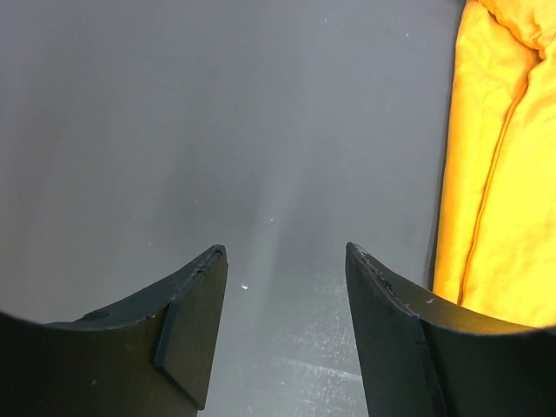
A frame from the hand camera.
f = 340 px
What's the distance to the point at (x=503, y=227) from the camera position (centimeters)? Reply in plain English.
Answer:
Seen from the camera, the point at (x=503, y=227) lies at a depth of 25.4 cm.
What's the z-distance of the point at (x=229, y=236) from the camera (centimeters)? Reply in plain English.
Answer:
The point at (x=229, y=236) appears at a camera distance of 23.1 cm.
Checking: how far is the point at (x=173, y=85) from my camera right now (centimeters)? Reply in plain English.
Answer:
In this image, the depth of the point at (x=173, y=85) is roughly 23.1 cm.
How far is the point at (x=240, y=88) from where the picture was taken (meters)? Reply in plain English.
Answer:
From the viewpoint of this photo, the point at (x=240, y=88) is 0.238 m away.
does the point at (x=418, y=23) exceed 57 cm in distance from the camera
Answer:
no
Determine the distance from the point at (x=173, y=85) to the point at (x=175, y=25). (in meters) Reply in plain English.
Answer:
A straight line from the point at (x=173, y=85) to the point at (x=175, y=25) would be 0.043 m long.
